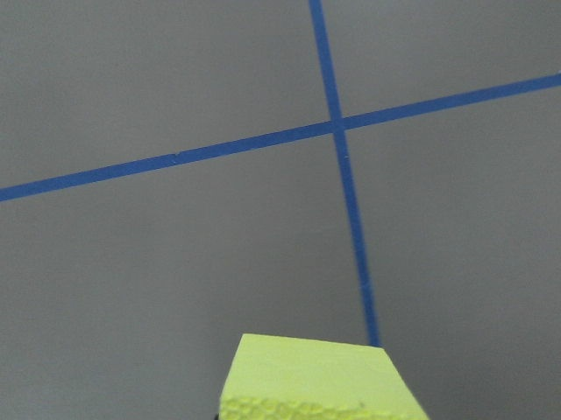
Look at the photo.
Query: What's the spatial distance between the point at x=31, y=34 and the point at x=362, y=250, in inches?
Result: 13.0
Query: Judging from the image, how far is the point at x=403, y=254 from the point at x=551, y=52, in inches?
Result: 9.0
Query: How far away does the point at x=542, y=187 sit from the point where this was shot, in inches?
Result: 14.7
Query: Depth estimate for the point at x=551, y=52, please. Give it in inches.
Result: 14.4
